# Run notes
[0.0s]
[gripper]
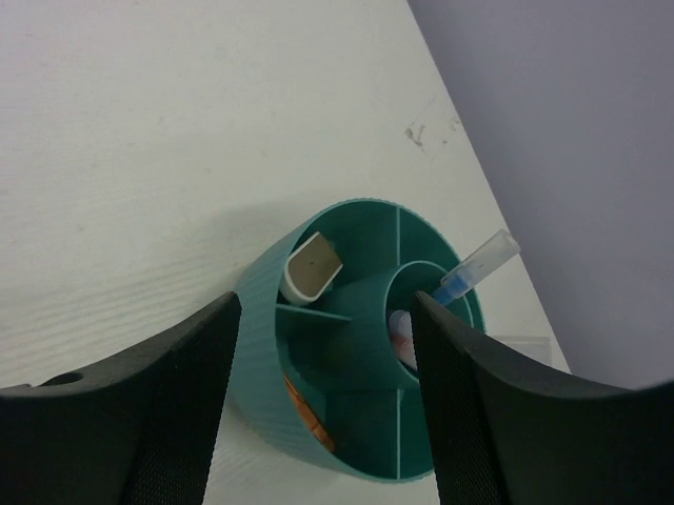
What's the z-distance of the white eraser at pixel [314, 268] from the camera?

23.0cm

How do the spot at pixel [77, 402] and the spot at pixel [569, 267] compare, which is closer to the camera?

the spot at pixel [77, 402]

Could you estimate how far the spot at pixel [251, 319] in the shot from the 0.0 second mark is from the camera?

19.7cm

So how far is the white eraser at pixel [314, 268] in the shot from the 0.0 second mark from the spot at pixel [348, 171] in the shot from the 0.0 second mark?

15.8cm

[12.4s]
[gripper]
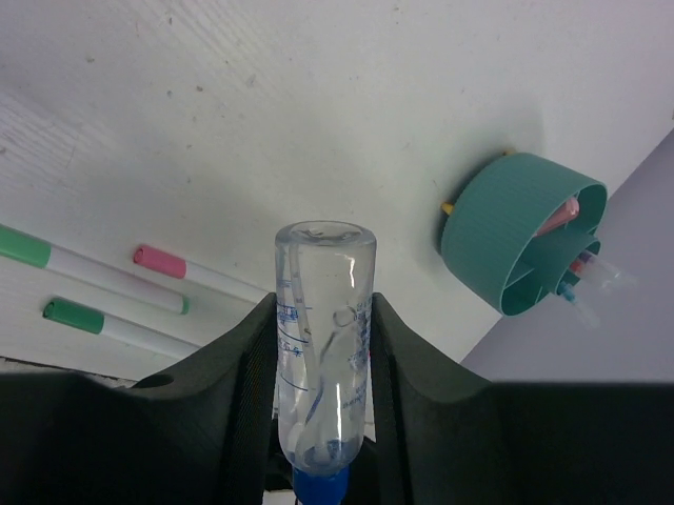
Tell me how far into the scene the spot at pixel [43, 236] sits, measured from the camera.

20.8cm

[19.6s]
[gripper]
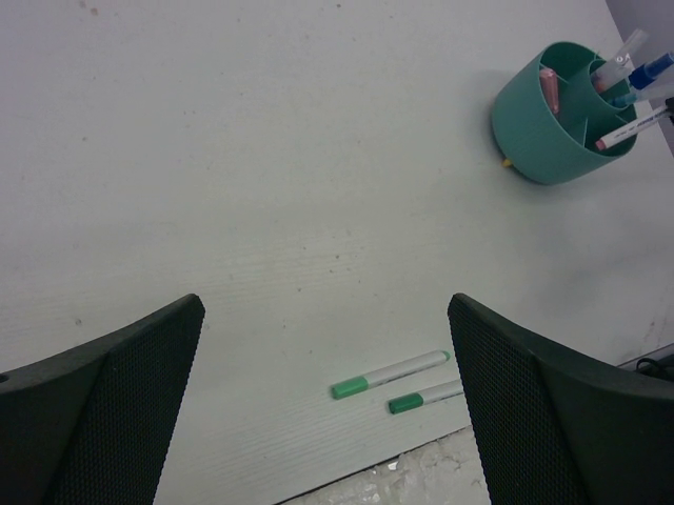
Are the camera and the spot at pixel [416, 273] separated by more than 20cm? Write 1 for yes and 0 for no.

1

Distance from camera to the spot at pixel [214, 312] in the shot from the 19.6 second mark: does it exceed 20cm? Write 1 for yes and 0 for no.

1

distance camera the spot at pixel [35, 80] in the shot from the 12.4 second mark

17.4cm

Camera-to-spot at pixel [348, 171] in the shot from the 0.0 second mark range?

36.3cm

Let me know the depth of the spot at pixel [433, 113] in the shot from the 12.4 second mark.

32.5cm

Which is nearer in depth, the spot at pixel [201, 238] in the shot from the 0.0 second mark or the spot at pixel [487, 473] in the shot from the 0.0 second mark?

the spot at pixel [487, 473] in the shot from the 0.0 second mark

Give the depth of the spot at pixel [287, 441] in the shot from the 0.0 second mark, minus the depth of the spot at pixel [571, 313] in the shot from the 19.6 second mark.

-28.3cm

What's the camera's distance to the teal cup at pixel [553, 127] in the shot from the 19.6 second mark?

42.4cm

